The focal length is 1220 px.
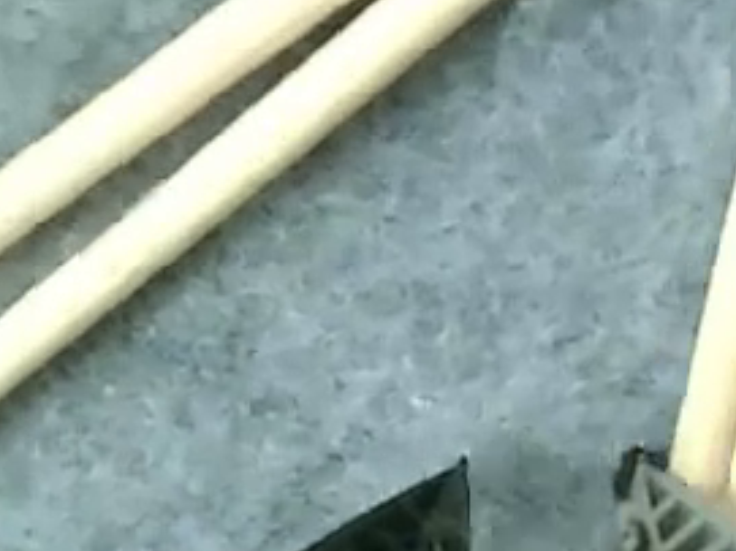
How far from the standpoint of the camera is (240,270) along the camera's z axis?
0.377 feet

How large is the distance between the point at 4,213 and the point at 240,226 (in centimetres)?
2.0

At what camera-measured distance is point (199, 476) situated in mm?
127

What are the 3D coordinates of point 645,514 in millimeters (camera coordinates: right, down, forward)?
(26, 23, 115)

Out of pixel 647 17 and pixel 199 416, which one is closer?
pixel 647 17

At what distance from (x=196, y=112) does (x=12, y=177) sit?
17 millimetres

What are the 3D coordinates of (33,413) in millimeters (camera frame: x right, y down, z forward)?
(-33, 14, 125)

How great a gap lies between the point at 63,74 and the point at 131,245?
0.016 m

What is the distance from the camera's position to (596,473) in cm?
12.2

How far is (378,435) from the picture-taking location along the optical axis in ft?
0.401

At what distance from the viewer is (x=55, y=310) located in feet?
0.380

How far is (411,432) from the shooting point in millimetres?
122

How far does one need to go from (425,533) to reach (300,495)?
20 mm

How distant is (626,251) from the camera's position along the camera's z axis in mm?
110

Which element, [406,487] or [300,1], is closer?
[300,1]

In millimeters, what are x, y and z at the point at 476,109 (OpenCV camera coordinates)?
(9, -14, 105)

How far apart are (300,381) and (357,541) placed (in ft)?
0.058

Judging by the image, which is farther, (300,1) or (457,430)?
(457,430)

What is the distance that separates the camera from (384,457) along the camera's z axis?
0.124 metres

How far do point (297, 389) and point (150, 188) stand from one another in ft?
0.079

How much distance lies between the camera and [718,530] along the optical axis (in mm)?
106
